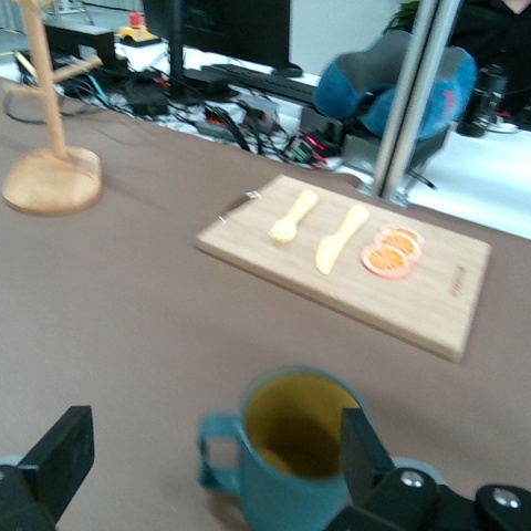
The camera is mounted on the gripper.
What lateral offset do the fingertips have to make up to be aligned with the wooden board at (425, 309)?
right by 21 cm
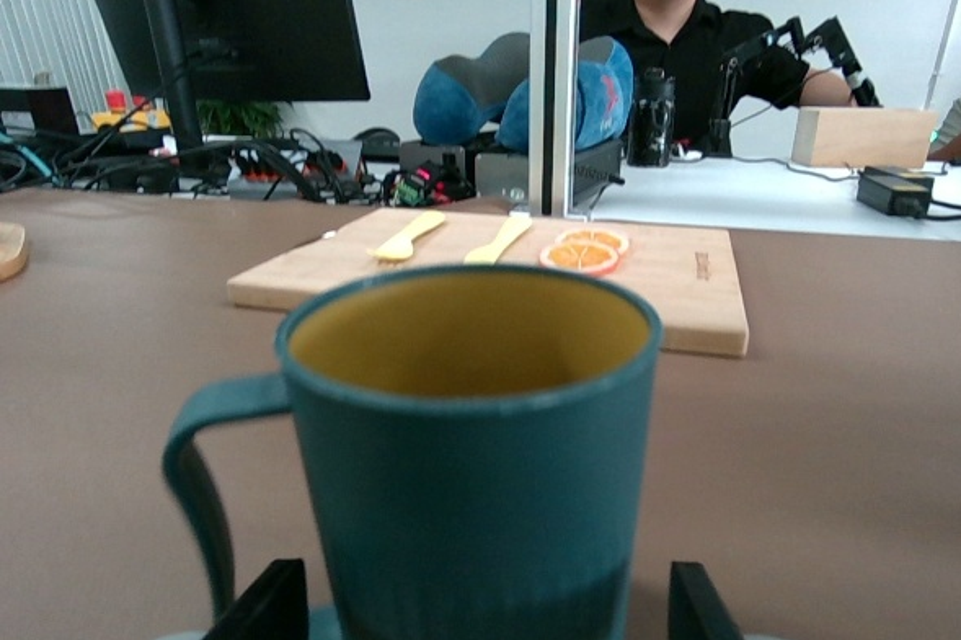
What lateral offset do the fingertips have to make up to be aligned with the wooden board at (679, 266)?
right by 12 cm
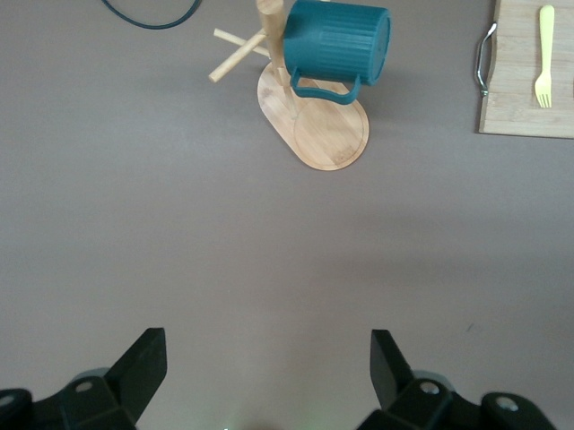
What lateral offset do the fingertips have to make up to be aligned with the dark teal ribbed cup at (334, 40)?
right by 6 cm
